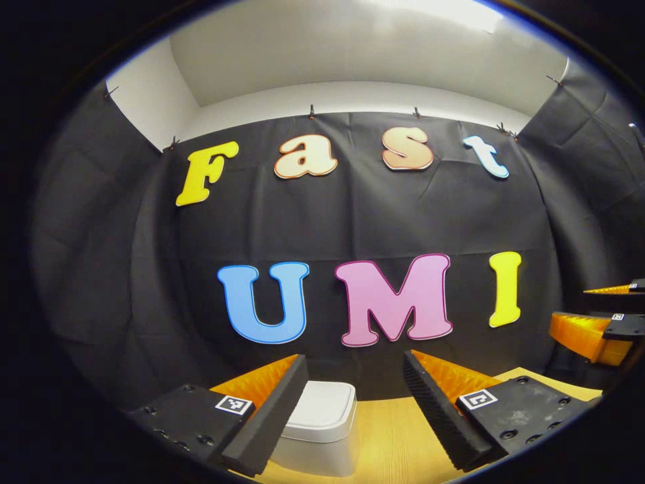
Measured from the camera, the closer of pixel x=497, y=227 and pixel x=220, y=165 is pixel x=497, y=227.
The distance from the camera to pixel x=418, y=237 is 60.4 cm.
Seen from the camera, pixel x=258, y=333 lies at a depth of 65.3 cm.
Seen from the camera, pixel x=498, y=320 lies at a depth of 49.4 cm.
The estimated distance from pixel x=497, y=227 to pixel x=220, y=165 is 110.9 cm.
